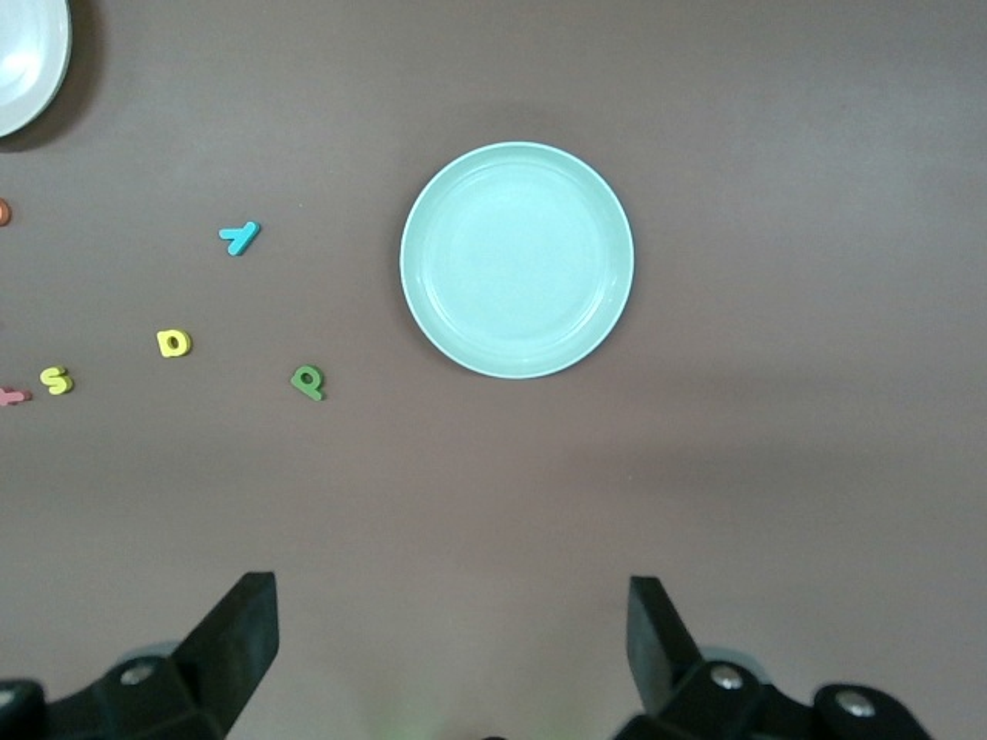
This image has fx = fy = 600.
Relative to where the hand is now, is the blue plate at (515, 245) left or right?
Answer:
right
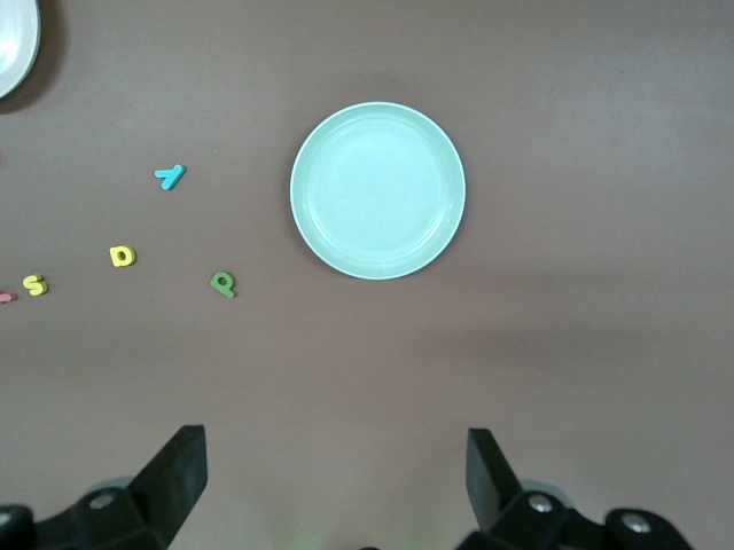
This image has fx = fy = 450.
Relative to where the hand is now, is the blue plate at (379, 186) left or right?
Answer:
right
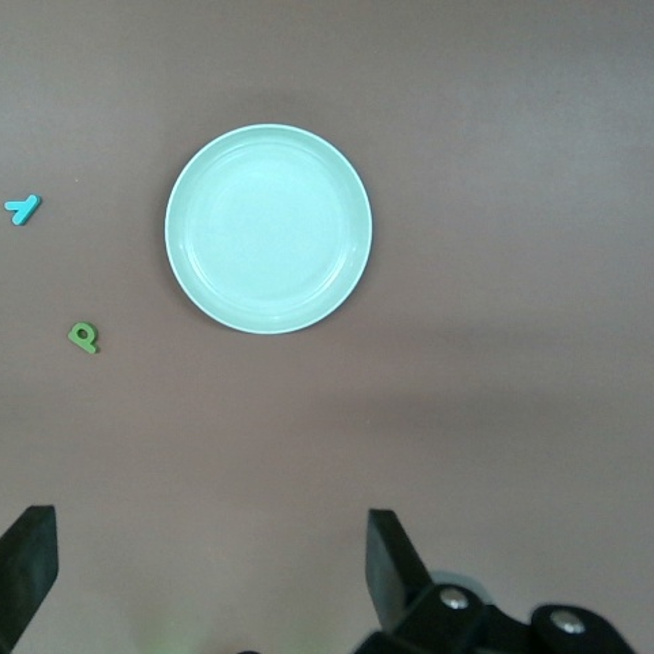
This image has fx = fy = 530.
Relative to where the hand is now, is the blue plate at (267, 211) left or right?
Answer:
right
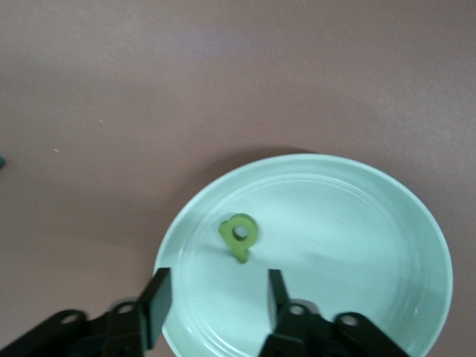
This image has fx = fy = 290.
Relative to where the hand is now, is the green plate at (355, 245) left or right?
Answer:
right
